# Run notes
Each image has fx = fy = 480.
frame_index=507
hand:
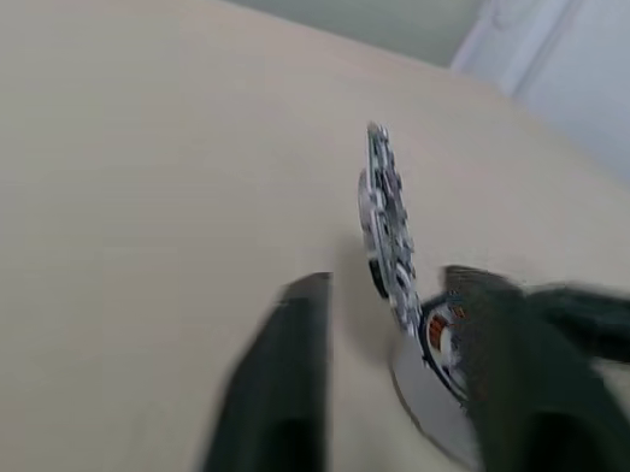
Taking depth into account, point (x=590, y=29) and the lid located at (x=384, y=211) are 96 cm apart.
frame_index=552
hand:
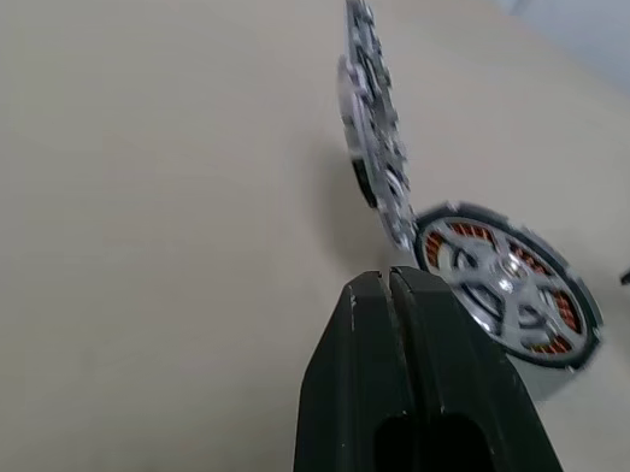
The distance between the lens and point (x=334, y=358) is 7 cm.
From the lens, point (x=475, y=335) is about 7 cm away.
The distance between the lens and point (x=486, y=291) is 18 cm.
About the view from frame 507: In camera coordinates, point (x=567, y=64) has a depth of 93 cm.
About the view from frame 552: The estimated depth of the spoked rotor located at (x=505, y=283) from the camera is 18 cm.
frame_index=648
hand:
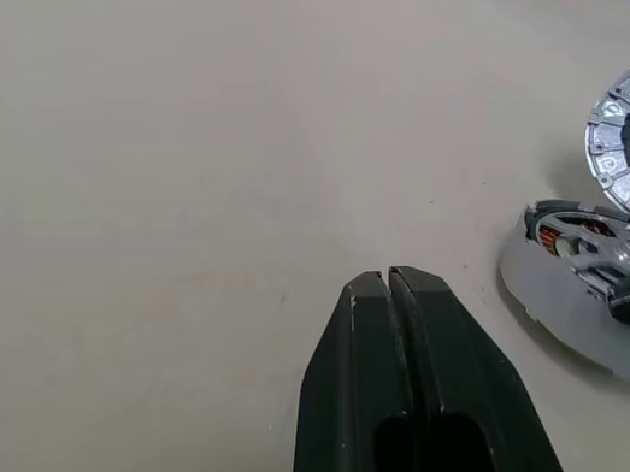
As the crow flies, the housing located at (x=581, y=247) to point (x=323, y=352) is 14 cm.
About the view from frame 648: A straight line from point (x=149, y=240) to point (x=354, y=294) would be 10 cm long.
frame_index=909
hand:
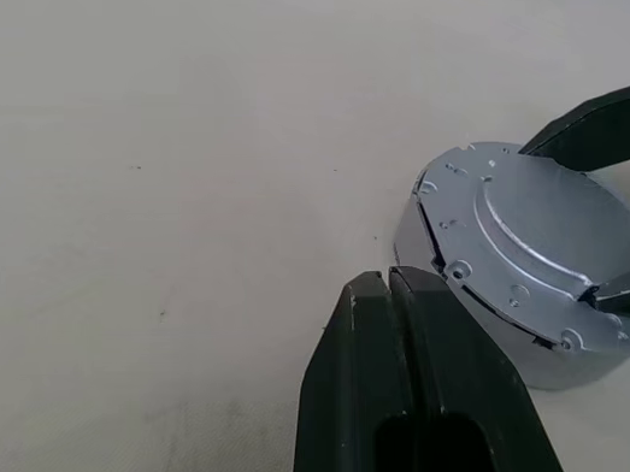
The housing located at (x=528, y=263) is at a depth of 13 cm.
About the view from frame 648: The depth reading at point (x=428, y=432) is 6 cm.
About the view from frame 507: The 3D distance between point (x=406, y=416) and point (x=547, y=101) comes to 95 cm.
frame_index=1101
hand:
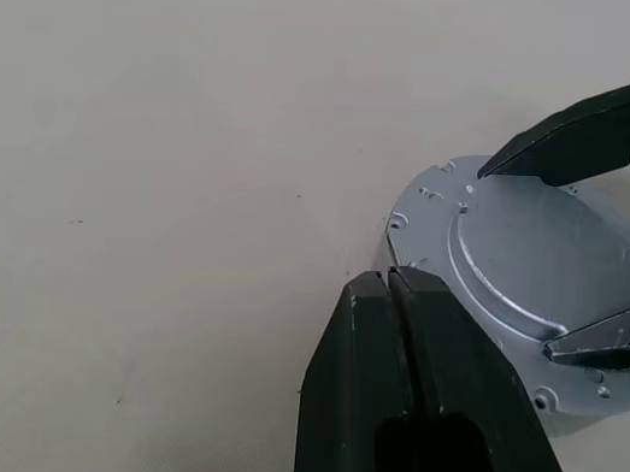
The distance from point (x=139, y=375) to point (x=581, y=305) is 12 cm.
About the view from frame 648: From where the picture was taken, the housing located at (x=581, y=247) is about 17 cm away.
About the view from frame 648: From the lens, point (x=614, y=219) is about 19 cm away.
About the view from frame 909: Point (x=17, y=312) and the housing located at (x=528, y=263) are 14 cm apart.
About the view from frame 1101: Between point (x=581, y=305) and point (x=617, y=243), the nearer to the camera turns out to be point (x=581, y=305).
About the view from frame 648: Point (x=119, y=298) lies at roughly 15 cm from the camera.
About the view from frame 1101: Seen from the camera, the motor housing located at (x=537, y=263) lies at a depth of 13 cm.
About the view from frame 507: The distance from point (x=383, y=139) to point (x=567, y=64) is 93 cm.
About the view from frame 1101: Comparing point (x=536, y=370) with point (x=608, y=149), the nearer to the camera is point (x=536, y=370).
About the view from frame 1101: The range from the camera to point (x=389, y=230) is 14 cm.
